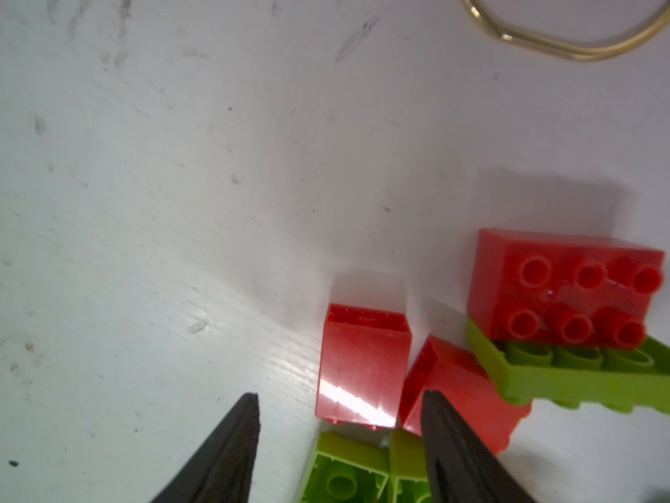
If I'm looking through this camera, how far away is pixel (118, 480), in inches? 5.8
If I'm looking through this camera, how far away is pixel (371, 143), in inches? 3.9
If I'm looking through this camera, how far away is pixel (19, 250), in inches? 4.8
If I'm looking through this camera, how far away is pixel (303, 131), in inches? 4.0
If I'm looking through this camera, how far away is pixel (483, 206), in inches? 4.0
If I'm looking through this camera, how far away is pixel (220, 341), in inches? 4.9
